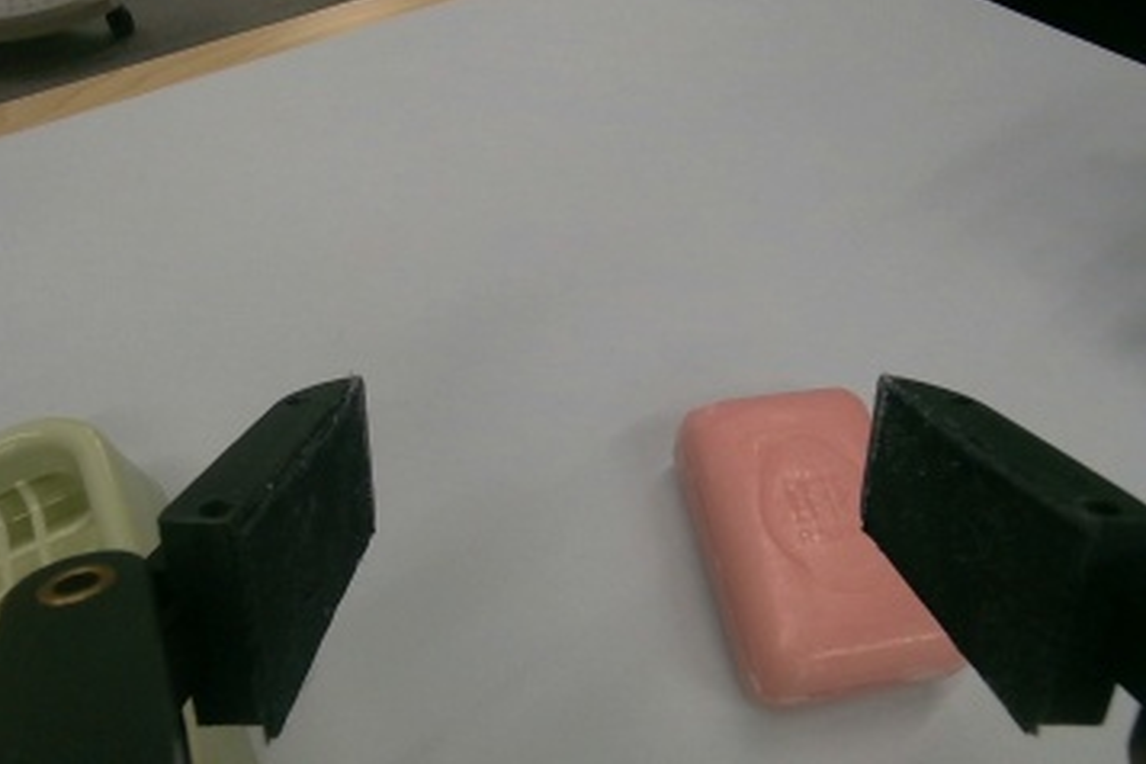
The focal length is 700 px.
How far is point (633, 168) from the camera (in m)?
0.296
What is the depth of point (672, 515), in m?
0.197
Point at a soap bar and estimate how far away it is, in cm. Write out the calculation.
Pixel: (813, 540)
Edges: (761, 397), (859, 692)
Size in pixels = sqrt((859 - 761)^2 + (692 - 397)^2) = 311 px
True size ≈ 7.4 cm
Depth = focal length * true size / size in pixels = 700 * 7.4 / 311 = 16.7 cm
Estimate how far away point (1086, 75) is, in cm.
34.1
